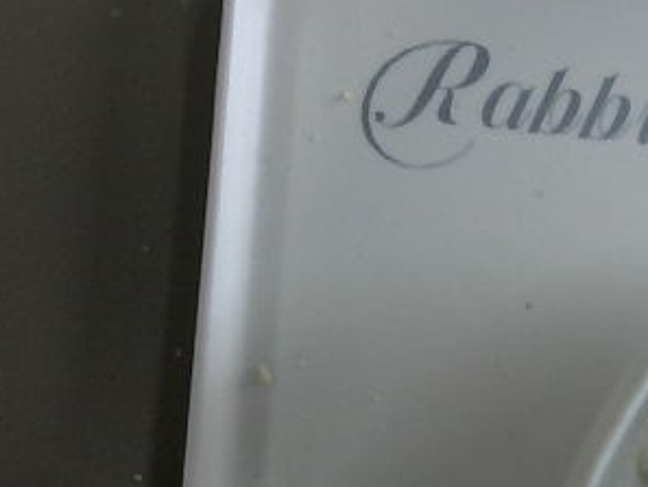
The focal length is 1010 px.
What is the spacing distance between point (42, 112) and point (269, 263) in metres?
0.053

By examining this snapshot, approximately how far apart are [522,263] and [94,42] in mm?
98

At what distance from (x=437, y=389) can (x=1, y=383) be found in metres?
0.085

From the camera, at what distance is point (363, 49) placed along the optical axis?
0.211m

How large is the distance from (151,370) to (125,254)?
0.077 ft

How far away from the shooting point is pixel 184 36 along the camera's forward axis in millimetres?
208

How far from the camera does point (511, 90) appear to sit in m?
0.215

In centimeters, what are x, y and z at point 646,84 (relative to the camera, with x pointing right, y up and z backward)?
(7.1, 3.5, -21.8)

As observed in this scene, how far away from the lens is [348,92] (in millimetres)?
211

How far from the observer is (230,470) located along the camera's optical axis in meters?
0.204

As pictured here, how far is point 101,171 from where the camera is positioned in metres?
0.206

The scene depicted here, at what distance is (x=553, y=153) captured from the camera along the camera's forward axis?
0.216m

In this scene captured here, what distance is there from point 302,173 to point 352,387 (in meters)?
0.045

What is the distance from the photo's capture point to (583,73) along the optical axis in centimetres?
21.7

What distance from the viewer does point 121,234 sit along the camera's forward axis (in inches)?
8.11

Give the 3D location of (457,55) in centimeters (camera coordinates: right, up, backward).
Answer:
(2.8, 4.0, -21.3)

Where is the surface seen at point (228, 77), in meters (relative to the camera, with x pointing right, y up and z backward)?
(-0.018, 0.032, -0.198)

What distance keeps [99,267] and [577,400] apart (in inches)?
4.05
